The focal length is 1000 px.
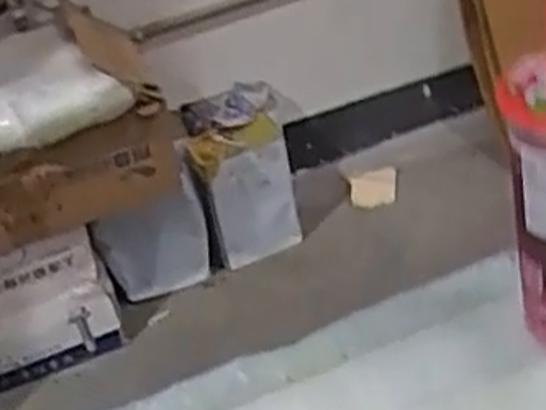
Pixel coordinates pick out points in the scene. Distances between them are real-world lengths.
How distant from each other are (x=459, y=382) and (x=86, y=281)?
47.68 inches

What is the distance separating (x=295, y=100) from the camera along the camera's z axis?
2.139m

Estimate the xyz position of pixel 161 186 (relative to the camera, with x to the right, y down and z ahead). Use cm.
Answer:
(-18.2, -3.1, 168.1)

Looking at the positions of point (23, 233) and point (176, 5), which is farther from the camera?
point (176, 5)

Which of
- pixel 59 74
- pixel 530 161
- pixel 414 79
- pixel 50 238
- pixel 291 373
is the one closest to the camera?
pixel 530 161

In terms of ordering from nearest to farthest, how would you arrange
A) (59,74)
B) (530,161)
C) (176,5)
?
(530,161), (59,74), (176,5)

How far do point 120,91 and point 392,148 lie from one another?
2.727 ft

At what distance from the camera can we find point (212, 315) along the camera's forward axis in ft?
6.525

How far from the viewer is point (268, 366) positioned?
0.661 metres

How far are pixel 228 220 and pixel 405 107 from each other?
51.4cm

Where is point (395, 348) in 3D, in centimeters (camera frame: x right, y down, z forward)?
(8.1, 9.5, 65.8)

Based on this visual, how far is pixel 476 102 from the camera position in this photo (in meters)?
2.145

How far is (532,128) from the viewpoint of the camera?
521 mm

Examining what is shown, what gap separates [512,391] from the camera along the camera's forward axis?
0.609 meters

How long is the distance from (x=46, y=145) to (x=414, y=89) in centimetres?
86.0

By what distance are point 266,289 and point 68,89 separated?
0.652 meters

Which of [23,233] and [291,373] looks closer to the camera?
[291,373]

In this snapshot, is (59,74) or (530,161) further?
(59,74)

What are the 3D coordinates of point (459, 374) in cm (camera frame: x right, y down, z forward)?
(11.8, 10.7, 62.4)

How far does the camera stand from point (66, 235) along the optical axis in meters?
1.690

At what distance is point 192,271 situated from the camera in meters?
1.958

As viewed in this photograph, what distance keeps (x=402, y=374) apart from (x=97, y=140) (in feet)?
3.379

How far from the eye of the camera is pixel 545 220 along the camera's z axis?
1.830 feet
